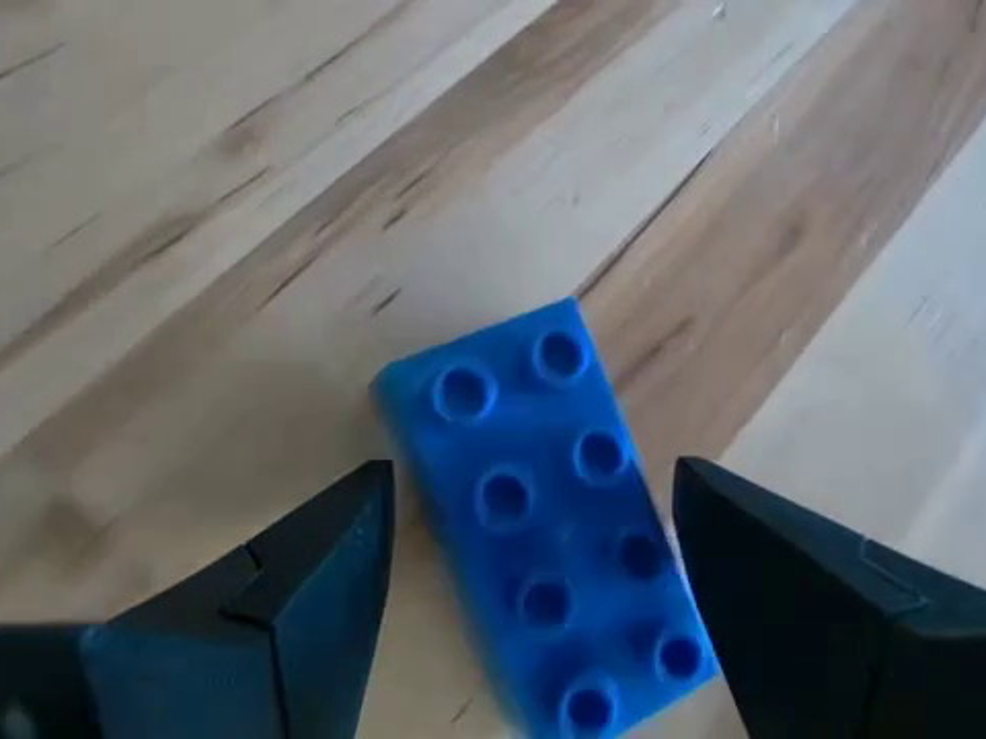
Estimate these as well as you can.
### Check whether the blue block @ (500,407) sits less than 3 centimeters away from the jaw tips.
Yes.

